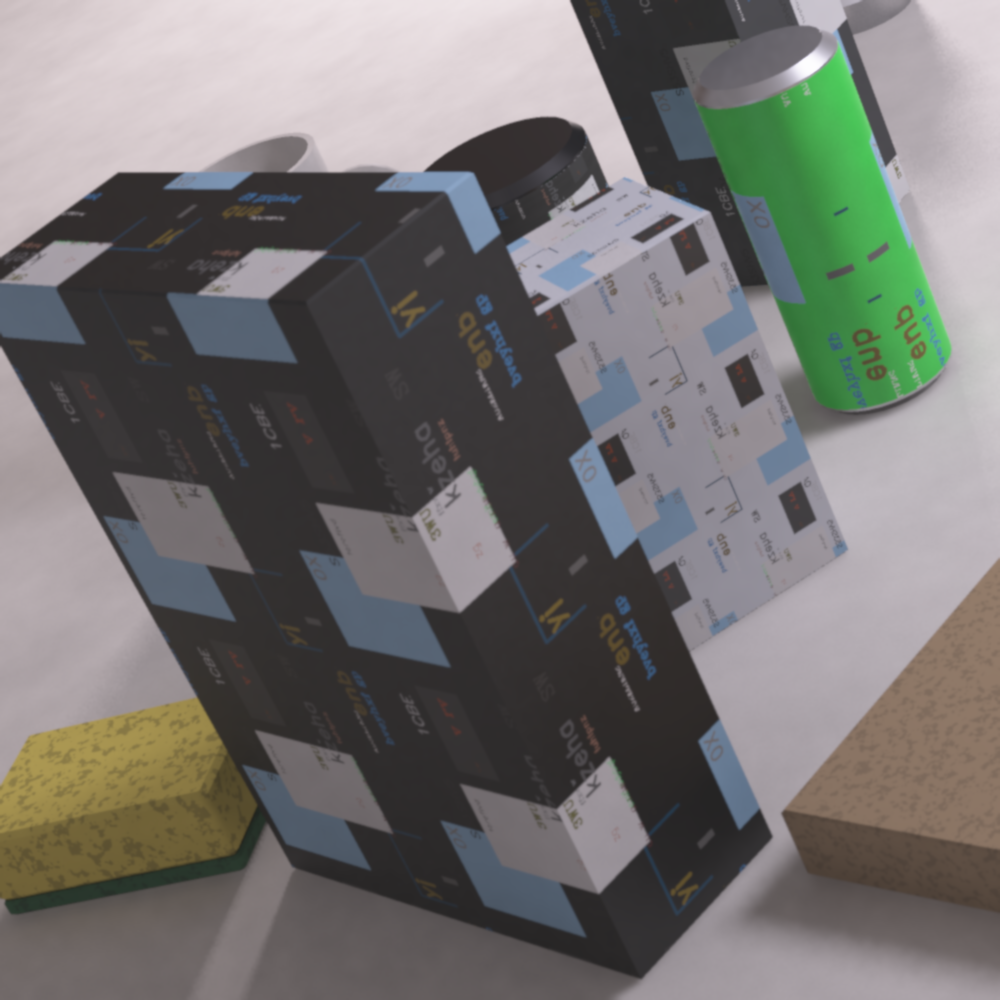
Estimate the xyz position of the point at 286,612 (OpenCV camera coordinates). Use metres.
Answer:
(-0.060, 0.032, 0.759)

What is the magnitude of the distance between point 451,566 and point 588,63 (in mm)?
764

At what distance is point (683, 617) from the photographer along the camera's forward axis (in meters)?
0.877

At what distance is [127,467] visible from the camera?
77.1cm

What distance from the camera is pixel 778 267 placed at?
945 millimetres

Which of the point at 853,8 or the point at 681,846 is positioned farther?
the point at 853,8

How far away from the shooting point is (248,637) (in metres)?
0.786

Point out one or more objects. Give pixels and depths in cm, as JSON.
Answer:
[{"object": "sponge", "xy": [122, 809], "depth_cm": 87.7}]

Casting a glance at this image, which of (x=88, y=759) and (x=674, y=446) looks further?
(x=88, y=759)

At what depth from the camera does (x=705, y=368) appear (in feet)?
2.800

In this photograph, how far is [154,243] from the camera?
28.80 inches

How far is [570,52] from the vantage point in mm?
1435

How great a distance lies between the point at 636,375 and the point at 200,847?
210 mm

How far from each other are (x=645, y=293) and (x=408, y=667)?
6.66 inches

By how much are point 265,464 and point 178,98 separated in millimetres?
982

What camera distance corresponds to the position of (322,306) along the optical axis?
0.653 metres

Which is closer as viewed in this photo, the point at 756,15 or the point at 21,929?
the point at 21,929

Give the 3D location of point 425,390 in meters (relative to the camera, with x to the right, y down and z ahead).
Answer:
(-0.019, -0.028, 0.677)
